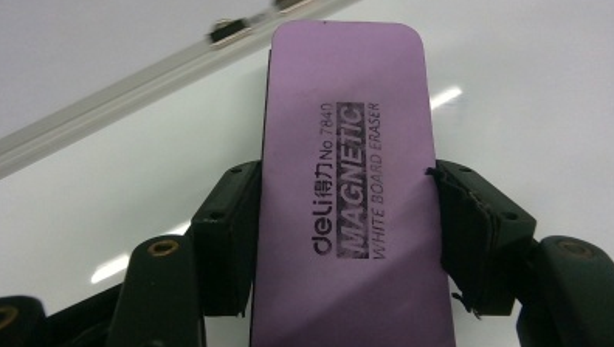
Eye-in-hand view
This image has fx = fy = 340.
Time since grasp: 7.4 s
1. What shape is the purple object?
Rectangular with rounded corners
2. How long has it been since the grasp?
7.4 s
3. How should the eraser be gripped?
Gently, by its two long sides
4. I want to know how far the spot at 166,13 is from the camera. In centimetres, please. Roughly is fine.
17 cm
5. Quick one: how much further out is the spot at 200,85 than the purple magnetic whiteboard eraser seen at 346,191? In centimetres, please. Roughly is fine.
6 cm
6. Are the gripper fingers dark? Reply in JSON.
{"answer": "yes"}
